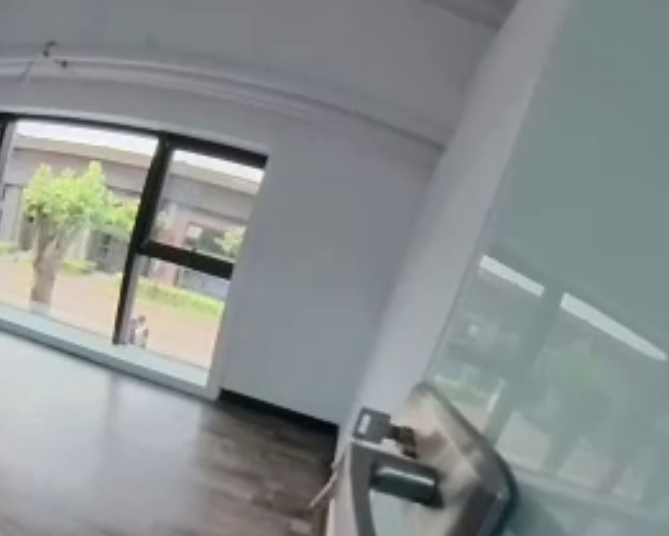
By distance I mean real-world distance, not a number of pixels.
The distance from pixel 157,197 to pixel 70,238 is 0.81 meters.
Pixel 254,146 lies at a distance from pixel 432,88 of about 1.16 meters.
The image puts pixel 254,412 at a depth of 2.42 meters.
From the camera, pixel 157,197 is more distant than pixel 432,88 by 0.43 meters.
The estimated depth of pixel 70,238 from the camera is 2.87 meters.
The image puts pixel 254,146 at a depth of 2.66 meters.
